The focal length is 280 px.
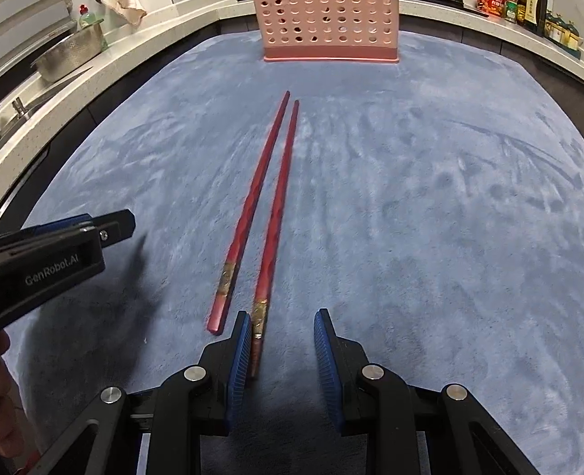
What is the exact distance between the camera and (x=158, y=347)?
0.133m

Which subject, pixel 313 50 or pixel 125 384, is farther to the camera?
pixel 313 50

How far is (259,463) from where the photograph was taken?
0.095 metres

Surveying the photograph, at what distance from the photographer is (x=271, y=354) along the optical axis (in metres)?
0.126

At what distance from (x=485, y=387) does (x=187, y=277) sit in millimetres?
174

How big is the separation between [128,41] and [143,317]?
80.2 centimetres

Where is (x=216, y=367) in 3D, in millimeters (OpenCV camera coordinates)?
(-24, 42, 82)

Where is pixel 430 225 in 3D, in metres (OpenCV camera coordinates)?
(0.084, -0.008, 0.156)

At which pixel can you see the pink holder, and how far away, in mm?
[328, 13], 264 mm

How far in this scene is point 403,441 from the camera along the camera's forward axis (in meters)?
0.049

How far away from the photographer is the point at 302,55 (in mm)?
323

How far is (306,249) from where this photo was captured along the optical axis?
0.518ft

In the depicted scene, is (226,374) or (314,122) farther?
(314,122)

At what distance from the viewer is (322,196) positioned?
0.588ft

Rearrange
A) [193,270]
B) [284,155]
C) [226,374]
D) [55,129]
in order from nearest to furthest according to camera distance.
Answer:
[226,374] → [193,270] → [284,155] → [55,129]

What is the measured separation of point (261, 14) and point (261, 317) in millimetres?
364

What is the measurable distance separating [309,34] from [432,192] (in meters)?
0.272

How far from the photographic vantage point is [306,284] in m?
0.145
